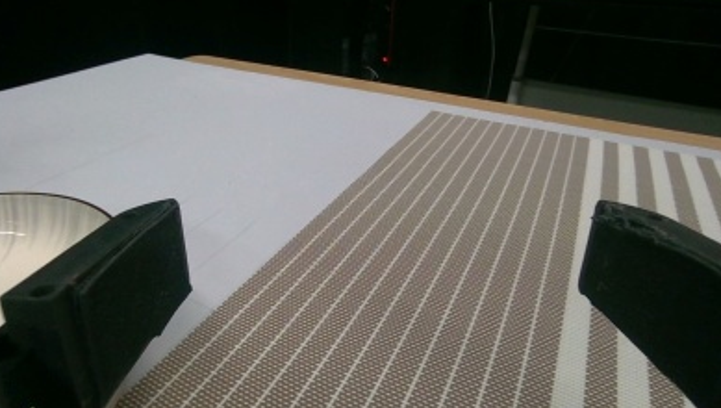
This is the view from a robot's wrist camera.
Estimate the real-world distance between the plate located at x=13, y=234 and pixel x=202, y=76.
374 millimetres
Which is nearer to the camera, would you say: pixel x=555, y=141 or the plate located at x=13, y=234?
the plate located at x=13, y=234
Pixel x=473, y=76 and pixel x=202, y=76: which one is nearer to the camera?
pixel x=202, y=76
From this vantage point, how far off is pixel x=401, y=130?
383 millimetres
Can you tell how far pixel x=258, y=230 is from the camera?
252 millimetres
